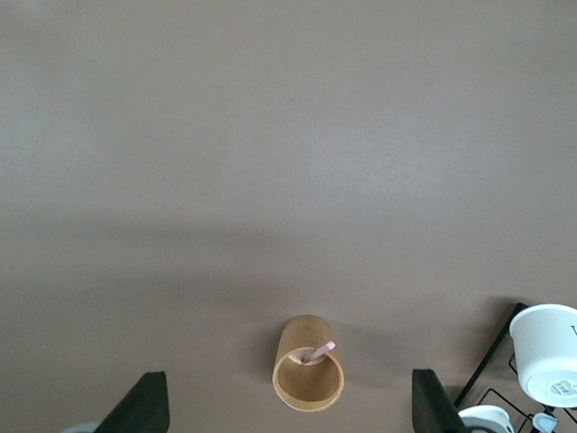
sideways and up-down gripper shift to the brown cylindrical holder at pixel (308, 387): right 0.0 inches; down 7.4 inches
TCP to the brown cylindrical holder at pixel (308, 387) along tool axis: 13.4 inches
